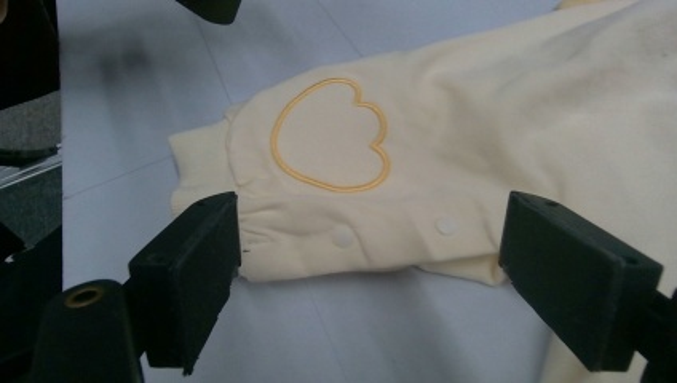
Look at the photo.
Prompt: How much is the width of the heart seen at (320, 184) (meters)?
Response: 0.056 m

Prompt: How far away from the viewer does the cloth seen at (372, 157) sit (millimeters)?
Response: 169 mm

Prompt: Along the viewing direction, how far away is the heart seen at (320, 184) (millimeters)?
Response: 162 mm

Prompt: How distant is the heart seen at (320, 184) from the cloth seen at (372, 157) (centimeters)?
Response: 3.0 cm

